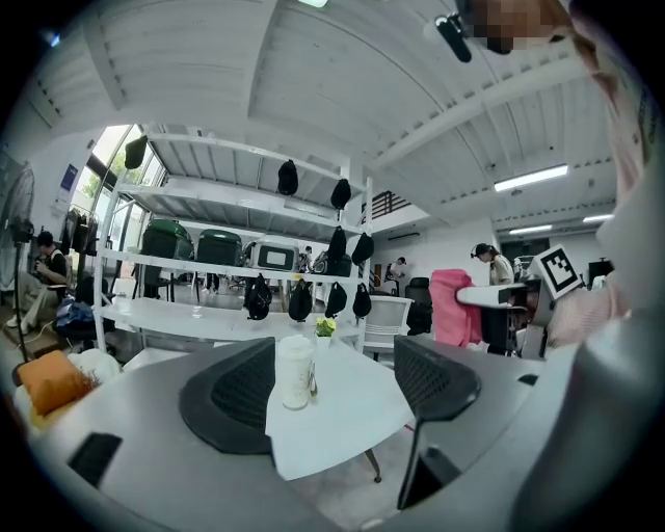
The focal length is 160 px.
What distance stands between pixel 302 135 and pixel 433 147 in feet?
5.939

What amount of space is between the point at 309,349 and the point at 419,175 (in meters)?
3.131

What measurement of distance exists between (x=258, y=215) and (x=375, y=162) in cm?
200.9

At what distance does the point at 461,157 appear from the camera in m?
1.732

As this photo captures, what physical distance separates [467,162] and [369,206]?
2.107 meters

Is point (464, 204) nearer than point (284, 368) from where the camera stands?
No

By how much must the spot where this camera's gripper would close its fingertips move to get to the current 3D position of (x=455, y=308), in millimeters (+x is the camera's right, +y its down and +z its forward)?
(177, 15, 95)

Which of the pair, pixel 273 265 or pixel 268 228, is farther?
pixel 268 228

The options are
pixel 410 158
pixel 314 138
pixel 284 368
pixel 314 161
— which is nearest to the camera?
pixel 284 368

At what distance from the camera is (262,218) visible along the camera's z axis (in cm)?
117.3

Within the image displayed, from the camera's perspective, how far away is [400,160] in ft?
6.997

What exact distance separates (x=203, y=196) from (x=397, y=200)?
4722 mm

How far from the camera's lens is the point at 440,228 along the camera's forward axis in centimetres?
405.3

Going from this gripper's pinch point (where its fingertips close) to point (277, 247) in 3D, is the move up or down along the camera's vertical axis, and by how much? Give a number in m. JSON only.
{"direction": "up", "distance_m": 0.164}

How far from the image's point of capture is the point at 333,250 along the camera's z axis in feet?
3.653

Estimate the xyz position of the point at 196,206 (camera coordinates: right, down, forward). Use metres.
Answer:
(-1.015, -0.421, 0.883)

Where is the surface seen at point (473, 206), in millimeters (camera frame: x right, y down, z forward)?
(3162, -1335, 2826)

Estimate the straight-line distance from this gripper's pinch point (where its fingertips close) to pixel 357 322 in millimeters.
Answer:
1365

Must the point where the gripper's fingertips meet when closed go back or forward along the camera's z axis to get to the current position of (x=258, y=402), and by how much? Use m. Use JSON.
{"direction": "back", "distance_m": 0.049}

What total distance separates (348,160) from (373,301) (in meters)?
1.830

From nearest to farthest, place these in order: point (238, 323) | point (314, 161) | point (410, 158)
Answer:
point (238, 323) < point (410, 158) < point (314, 161)

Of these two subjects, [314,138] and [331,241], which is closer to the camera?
[331,241]

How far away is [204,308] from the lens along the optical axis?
112.0 centimetres

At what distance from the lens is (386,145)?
1886 millimetres

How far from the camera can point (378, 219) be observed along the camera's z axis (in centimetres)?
476.5

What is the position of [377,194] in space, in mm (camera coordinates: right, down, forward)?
(1314, -2202, 4672)

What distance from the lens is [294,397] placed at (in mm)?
319
